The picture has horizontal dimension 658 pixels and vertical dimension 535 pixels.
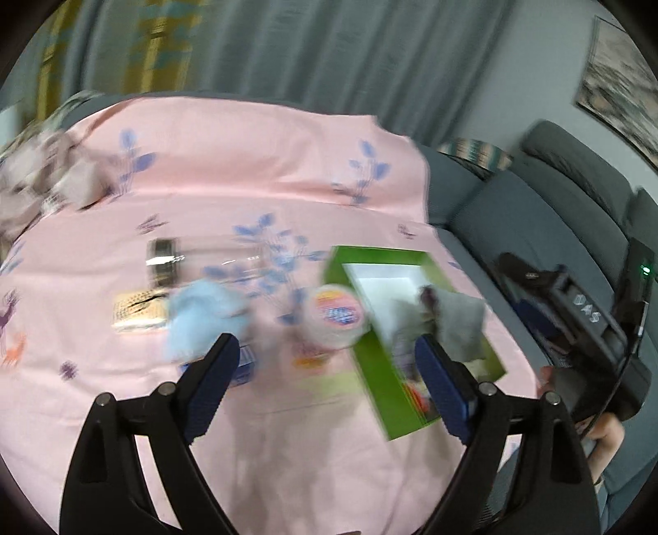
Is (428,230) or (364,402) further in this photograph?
(428,230)

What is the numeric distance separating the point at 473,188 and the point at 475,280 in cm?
44.9

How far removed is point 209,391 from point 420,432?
0.969ft

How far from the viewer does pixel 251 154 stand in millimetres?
506

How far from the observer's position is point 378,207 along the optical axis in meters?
0.69

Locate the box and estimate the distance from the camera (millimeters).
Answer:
(378, 375), 269 millimeters

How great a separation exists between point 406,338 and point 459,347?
0.09 m

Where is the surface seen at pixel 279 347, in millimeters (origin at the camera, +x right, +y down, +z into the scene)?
(-63, 98, 303)

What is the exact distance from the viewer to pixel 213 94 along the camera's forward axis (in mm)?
475

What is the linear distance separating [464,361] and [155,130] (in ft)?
2.26

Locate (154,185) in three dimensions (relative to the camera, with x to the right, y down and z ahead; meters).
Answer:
(-0.394, -0.188, 0.446)

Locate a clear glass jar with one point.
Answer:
[165,264]

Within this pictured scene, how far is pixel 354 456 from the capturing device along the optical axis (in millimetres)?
224

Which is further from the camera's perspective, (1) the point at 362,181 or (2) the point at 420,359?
(1) the point at 362,181

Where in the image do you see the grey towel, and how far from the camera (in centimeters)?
(457, 321), 29.0 centimeters

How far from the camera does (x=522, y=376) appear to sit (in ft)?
1.35

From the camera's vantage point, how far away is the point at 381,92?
926mm

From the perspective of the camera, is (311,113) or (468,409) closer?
(468,409)

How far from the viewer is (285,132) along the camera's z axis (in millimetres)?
524

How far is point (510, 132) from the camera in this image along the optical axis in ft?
3.02
